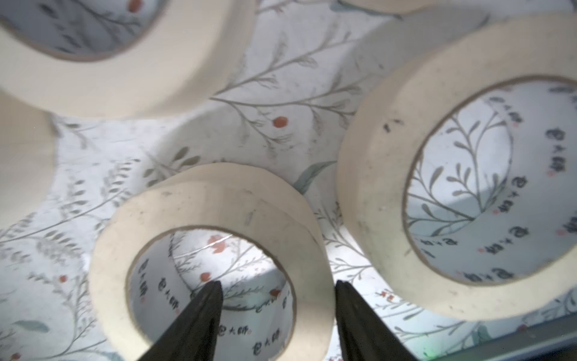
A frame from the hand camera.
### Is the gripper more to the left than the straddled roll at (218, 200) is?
No.

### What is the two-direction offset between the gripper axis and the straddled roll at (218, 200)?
2.5 cm to the left, then 4.3 cm up.

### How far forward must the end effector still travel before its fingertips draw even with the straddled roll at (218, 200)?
0.7 cm.

